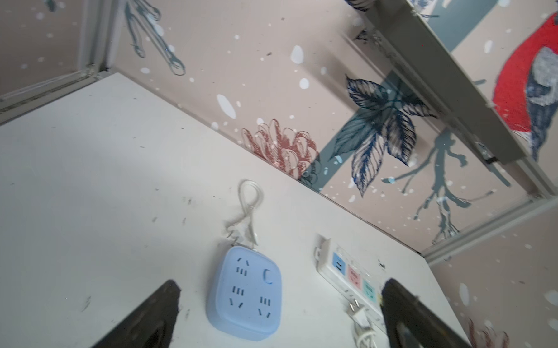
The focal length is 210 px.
What's the extra depth of the surface at (x=414, y=274) beyond the surface at (x=218, y=70)? Tell me briefly.
Approximately 0.205 meters.

How far from the surface at (x=264, y=139) is the surface at (x=164, y=5)? Tell me briefly.
It's about 0.336 meters.

how far away is the surface at (x=264, y=139) from the camera in this shot
Tell me briefly.
About 0.578 meters.

Is the surface at (x=164, y=5) nearer the camera than the surface at (x=47, y=320) is? (Y/N)
N

